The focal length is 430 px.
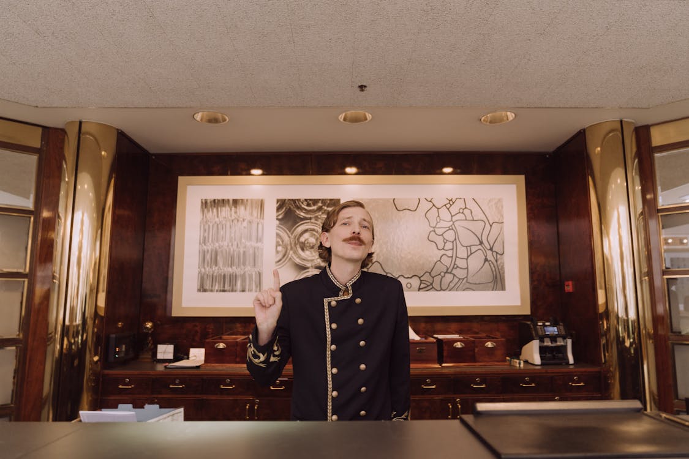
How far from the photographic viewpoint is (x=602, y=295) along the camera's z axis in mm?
3330

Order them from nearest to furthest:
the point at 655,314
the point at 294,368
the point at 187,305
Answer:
the point at 294,368 → the point at 655,314 → the point at 187,305

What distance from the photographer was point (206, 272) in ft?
13.1

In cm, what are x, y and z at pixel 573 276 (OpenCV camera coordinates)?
(202, 42, 376)

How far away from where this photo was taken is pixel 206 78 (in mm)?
2225

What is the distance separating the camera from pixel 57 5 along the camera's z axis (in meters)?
1.69

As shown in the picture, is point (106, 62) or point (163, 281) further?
point (163, 281)

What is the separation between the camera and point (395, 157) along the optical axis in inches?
165

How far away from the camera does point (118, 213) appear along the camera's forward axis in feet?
12.1

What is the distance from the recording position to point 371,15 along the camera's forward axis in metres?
1.78

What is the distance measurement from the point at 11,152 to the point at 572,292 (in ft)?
16.0

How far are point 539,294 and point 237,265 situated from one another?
2.85 meters

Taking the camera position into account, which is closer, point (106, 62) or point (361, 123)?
point (106, 62)

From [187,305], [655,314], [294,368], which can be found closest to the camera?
[294,368]

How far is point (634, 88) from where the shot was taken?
2332 mm

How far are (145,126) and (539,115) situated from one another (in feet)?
10.7

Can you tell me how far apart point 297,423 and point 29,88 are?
7.92 ft

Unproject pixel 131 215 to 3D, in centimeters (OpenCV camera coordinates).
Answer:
(-194, -13, 388)

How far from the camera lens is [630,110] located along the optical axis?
3.26 m

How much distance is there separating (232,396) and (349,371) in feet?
6.69

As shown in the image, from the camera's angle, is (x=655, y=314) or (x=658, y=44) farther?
(x=655, y=314)

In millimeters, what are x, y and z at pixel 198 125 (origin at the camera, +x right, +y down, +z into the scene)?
(-1232, -878, 3605)

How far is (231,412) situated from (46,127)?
2831mm
